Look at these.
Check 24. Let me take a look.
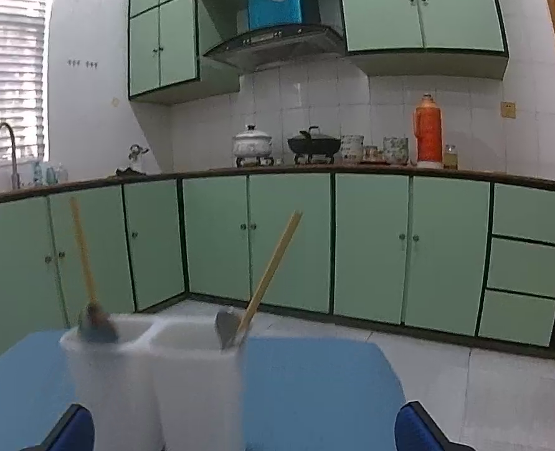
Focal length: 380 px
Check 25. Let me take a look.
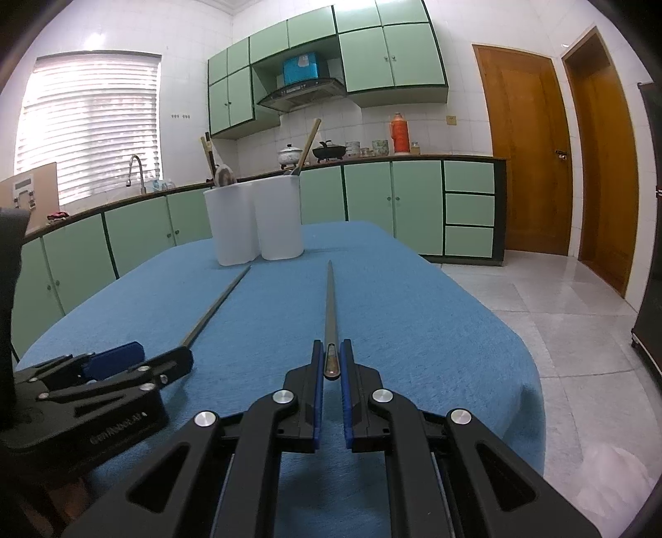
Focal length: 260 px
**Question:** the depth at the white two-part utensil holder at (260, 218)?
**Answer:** 0.35 m.

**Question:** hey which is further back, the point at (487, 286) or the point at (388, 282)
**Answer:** The point at (487, 286).

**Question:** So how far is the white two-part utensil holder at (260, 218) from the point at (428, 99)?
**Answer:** 2.14 m.

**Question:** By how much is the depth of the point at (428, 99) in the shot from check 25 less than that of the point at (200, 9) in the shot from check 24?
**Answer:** 0.52 m.

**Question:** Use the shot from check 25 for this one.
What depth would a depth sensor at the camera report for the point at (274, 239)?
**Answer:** 0.36 m.

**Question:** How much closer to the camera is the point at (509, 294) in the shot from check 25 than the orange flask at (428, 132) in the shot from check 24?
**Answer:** 0.40 m.

